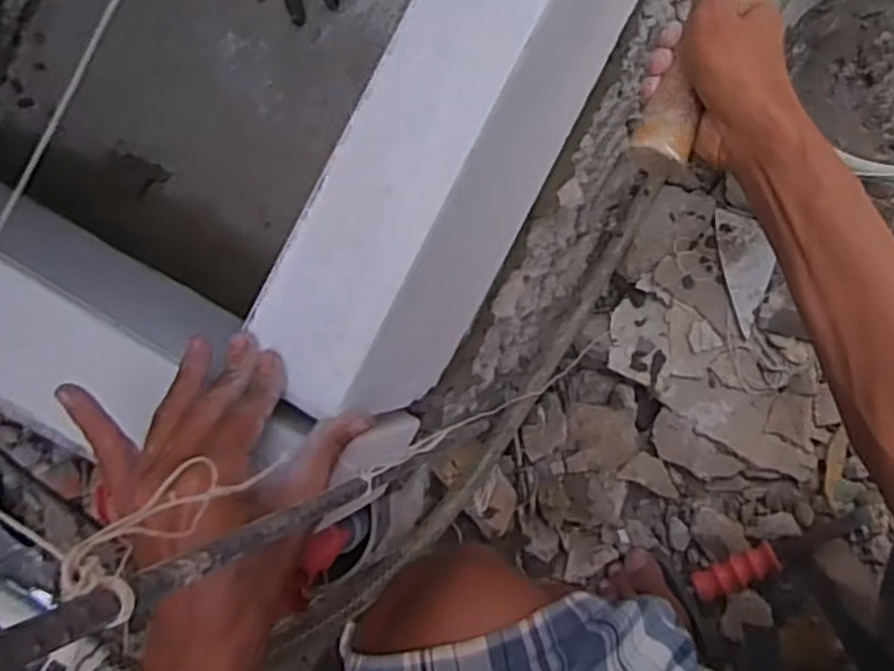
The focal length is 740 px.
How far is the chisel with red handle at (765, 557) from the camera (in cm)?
77.0
